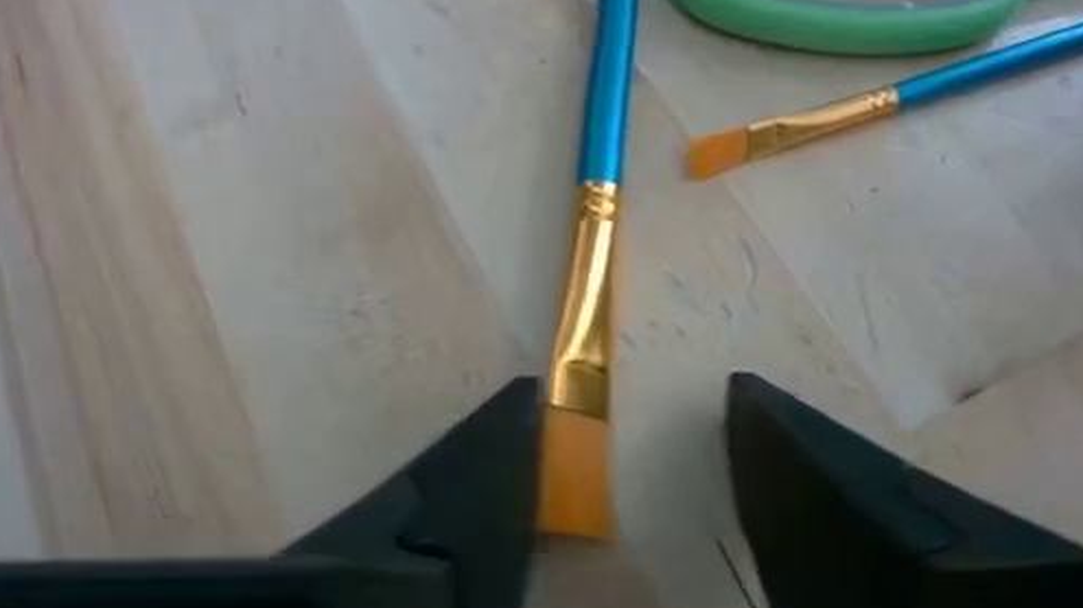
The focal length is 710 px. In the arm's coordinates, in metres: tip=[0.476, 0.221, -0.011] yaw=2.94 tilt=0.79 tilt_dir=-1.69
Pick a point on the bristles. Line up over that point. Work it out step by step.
Bristles: pixel (574, 480)
Spot straight below the gripper: (650, 413)
Offset right in the image ≈ -0.011 m
Offset up in the image ≈ -0.011 m
Image right, in the arm's axes = (cos(yaw), sin(yaw)) = (cos(2.94), sin(2.94)) = (-0.980, 0.200)
Image up, in the arm's axes = (-sin(yaw), cos(yaw)) = (-0.200, -0.980)
Move = offset right × image right + offset up × image up = -0.011 × (-0.980, 0.200) + (-0.011) × (-0.200, -0.980) = (0.013, 0.009) m
Target = tip + move = (0.476, 0.221) + (0.013, 0.009) = (0.489, 0.230) m
Length of the move = √(0.013² + 0.009²) = 0.016 m
Lined up before the move (within 0.02 m)? 0.016 < 0.02, so yes
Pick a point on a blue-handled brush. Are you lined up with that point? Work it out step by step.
Blue-handled brush: pixel (596, 103)
Spot straight below the gripper: (650, 413)
Offset right in the image ≈ -0.007 m
Offset up in the image ≈ 0.052 m
Image right, in the arm's axes = (cos(yaw), sin(yaw)) = (cos(2.94), sin(2.94)) = (-0.980, 0.200)
Image up, in the arm's axes = (-sin(yaw), cos(yaw)) = (-0.200, -0.980)
Move = offset right × image right + offset up × image up = -0.007 × (-0.980, 0.200) + 0.052 × (-0.200, -0.980) = (-0.004, -0.052) m
Target = tip + move = (0.476, 0.221) + (-0.004, -0.052) = (0.472, 0.169) m
Length of the move = √((-0.004)² + (-0.052)²) = 0.052 m
Lined up (within 0.02 m)? 0.052 ≥ 0.02, so no
